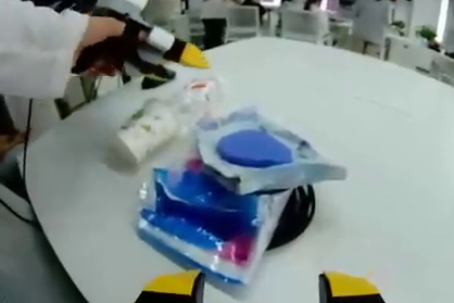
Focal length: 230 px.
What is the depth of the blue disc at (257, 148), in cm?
26.2
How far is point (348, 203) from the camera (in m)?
0.240
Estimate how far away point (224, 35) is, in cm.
274.6
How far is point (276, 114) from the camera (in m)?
0.392
